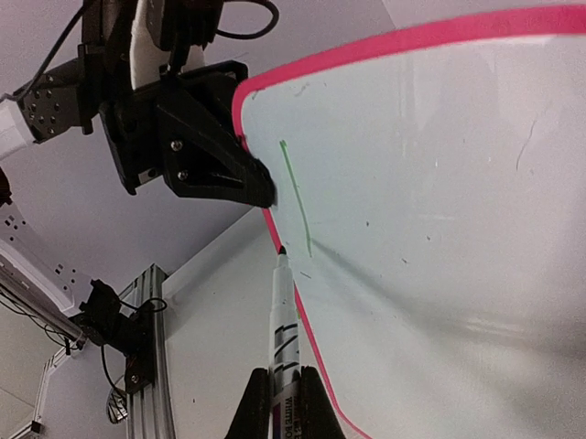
Estimate the distance from the camera to the marker near (283, 320). Measure in cm. Answer: 10.5 cm
farther from camera: point (275, 167) than point (381, 209)? Answer: yes
How far is point (323, 411) from me, looking through this camera (cm)? Answer: 6.7 cm
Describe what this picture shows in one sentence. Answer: A gripper holds a marker near a green line on a white board with a pinkish-red edge, while another robot arm with a black gripper is at the board's left edge.
Depth to the green stroke near (298, 197), please. Measure in cm. Answer: 12.8 cm
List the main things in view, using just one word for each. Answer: Marker, board, line, grippers, rail, cables
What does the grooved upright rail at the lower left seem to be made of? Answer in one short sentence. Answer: It seems to be made of metal.
